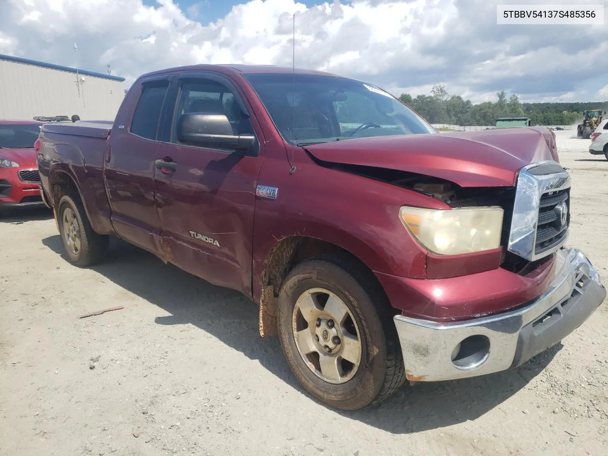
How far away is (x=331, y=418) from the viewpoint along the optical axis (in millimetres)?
2629

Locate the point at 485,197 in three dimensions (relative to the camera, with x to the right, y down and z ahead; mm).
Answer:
(869, -145, 2293)

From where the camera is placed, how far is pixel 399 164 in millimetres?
2254

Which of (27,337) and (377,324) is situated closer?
(377,324)

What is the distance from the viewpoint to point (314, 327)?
2746 millimetres

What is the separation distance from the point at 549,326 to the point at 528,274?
0.28 metres

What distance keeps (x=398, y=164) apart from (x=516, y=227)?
0.63 meters

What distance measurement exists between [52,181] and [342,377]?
4.32 metres

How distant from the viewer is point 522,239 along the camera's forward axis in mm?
2260

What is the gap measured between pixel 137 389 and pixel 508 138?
260 centimetres

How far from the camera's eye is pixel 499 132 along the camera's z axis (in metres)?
2.73

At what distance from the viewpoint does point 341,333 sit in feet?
8.33

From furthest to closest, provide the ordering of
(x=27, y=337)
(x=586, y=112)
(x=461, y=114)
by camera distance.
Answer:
(x=586, y=112)
(x=461, y=114)
(x=27, y=337)

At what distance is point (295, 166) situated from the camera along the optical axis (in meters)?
2.69

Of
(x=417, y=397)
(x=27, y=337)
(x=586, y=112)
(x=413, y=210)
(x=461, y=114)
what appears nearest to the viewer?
(x=413, y=210)

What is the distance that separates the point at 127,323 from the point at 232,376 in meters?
1.28

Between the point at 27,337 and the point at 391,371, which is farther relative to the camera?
the point at 27,337

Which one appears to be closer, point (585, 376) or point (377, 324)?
point (377, 324)

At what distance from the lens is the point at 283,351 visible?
2934 millimetres

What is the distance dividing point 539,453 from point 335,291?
4.12 feet

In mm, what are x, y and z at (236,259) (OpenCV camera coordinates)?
(-436, 205, 3098)

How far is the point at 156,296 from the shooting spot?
4500 mm

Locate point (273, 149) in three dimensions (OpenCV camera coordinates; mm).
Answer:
(-182, -464, 2842)
